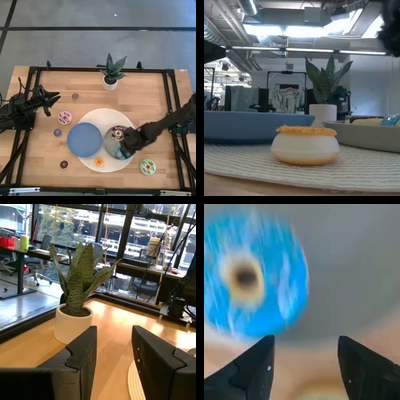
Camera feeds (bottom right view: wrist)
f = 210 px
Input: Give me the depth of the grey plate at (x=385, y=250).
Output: approximately 13.8cm
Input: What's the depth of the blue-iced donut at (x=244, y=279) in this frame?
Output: approximately 12.6cm
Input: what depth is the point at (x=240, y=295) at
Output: approximately 13.0cm
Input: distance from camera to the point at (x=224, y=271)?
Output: approximately 12.4cm
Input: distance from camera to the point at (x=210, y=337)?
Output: approximately 19.2cm
